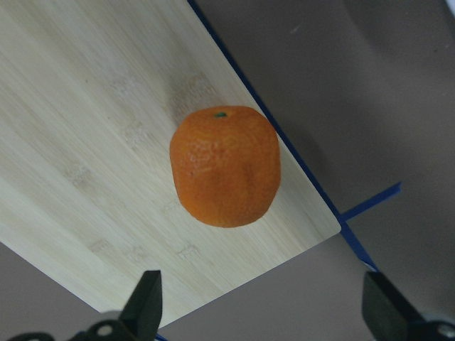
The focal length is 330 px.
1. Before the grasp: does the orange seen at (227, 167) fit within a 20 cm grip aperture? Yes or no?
Yes.
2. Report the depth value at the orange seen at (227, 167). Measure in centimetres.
Roughly 18.5 cm.
